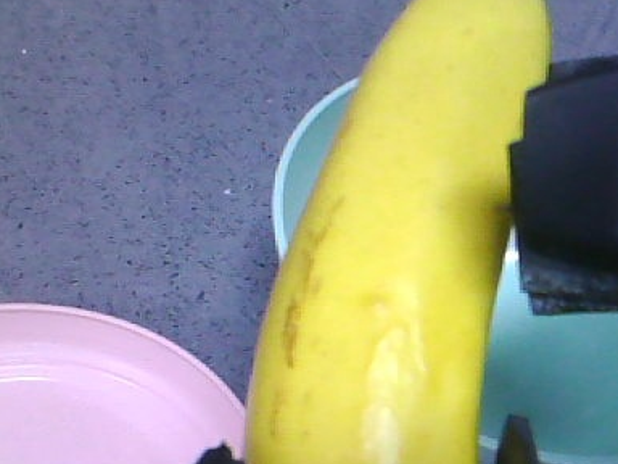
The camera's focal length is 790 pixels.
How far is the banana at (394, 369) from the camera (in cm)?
11.8
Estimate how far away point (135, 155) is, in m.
0.413
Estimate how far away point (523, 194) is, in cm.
10.8
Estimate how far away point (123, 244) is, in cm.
37.8
